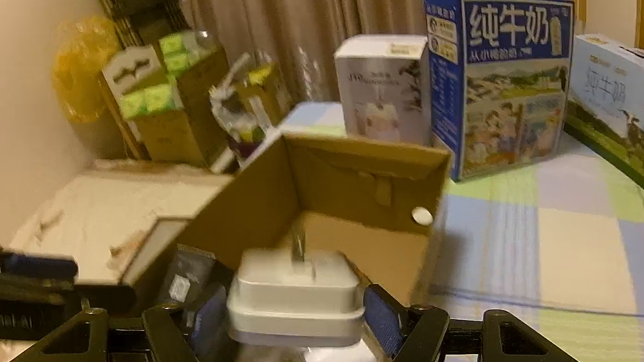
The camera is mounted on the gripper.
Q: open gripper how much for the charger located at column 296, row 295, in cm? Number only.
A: 3.5
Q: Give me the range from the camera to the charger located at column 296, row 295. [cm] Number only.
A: 12.3
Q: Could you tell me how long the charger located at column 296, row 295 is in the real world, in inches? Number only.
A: 2.0
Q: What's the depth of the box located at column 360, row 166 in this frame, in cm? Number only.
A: 39.8
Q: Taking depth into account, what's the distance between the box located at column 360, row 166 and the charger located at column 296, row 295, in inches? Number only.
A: 11.7
